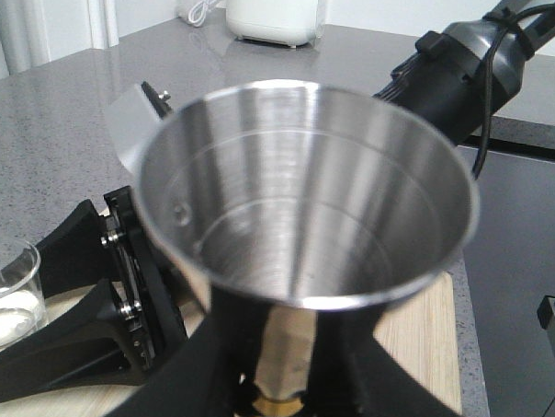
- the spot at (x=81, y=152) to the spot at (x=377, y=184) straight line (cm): 46
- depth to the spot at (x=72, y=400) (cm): 24
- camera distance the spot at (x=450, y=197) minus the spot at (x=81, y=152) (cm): -41
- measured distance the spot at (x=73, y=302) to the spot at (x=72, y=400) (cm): 7
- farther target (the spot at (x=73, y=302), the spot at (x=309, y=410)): spot at (x=73, y=302)
